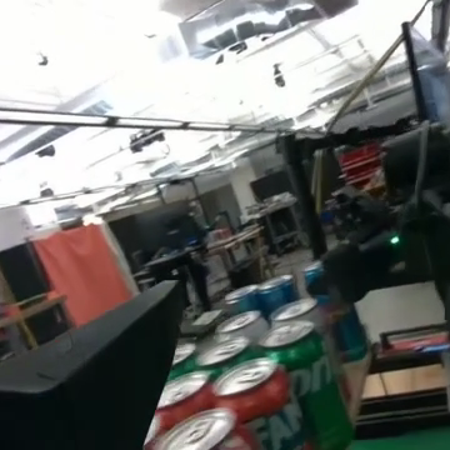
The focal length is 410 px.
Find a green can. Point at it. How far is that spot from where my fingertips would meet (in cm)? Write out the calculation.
Where the fingertips would meet: at (316, 299), depth ≈ 11.0 cm
Green can: at (229, 351), depth ≈ 39.4 cm
Forward = object depth − fingertip depth = 39.4 − 11.0 = 28.4 cm
Right of the fingertips ≈ -5.8 cm
Down from the fingertips ≈ 10.1 cm
Total distance = √(forward² + right² + down²) = √(28.4² + (-5.8)² + 10.1²) = 30.7 cm
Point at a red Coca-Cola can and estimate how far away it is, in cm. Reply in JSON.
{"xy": [188, 399], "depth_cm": 32.2}
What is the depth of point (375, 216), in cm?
47.0
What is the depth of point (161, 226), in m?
4.058
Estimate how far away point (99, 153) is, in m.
5.211
